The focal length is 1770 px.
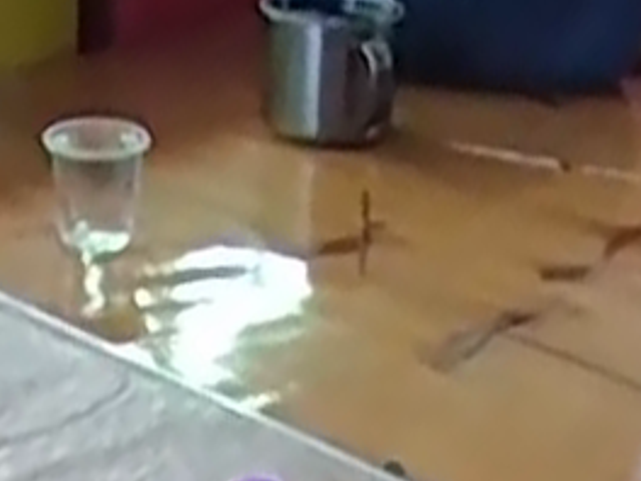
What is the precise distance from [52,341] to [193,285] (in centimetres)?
11.3

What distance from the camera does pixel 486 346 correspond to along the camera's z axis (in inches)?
31.46

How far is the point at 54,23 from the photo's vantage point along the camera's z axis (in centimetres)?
117.4

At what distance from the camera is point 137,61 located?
120.9cm

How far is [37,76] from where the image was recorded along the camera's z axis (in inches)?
46.94

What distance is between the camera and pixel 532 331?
824 millimetres

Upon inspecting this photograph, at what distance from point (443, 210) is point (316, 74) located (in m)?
0.132

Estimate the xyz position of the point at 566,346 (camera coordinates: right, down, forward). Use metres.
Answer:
(0.113, 0.048, 0.808)

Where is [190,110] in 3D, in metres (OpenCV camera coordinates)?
(-0.081, -0.081, 1.102)

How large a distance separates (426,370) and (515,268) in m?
0.132

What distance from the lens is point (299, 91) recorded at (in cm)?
104.7

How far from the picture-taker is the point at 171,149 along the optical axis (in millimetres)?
1047

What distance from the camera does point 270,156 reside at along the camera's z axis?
1050mm

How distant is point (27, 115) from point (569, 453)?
0.544m

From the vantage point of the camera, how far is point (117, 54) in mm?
1234

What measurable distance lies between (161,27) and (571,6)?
0.286 metres

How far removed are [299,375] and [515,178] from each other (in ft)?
0.948

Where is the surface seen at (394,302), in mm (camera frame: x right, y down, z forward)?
(35, 29, 842)
